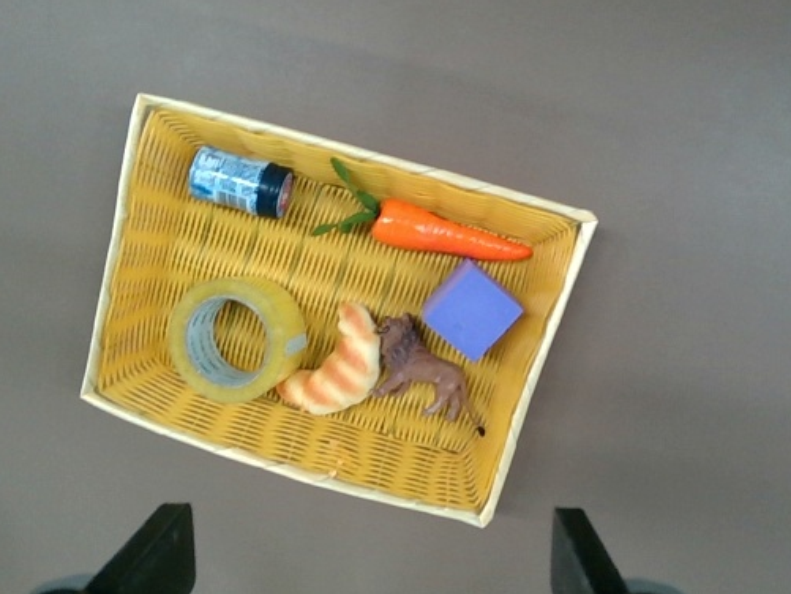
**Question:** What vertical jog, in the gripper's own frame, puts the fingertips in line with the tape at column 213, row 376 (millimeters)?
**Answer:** In the tool frame, the vertical correction needed to align with the tape at column 213, row 376 is 55 millimeters down.

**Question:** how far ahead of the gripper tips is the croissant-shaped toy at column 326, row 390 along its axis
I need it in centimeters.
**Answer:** 38.9 centimeters from the fingertips.

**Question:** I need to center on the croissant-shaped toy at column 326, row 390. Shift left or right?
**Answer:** Left!

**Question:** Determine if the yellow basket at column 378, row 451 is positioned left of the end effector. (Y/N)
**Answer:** Y.

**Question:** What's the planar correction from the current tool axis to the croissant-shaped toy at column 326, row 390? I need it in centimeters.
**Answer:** Move 7.0 centimeters to the left and 6.9 centimeters down.

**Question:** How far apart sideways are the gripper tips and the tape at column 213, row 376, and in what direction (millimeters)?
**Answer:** Maybe 171 millimeters to the left.

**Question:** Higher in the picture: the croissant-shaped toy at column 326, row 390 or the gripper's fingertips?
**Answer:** The croissant-shaped toy at column 326, row 390 is higher in the picture.

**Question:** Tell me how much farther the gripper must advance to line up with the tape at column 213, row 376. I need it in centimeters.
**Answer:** 38.6 centimeters more.

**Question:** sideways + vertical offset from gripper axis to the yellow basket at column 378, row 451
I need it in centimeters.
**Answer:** The alignment correction needed for the yellow basket at column 378, row 451 in the gripper's own frame is 2.4 centimeters to the left and 13.1 centimeters down.

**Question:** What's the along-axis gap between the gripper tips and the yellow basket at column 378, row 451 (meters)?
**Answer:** Looks like 0.403 meters.

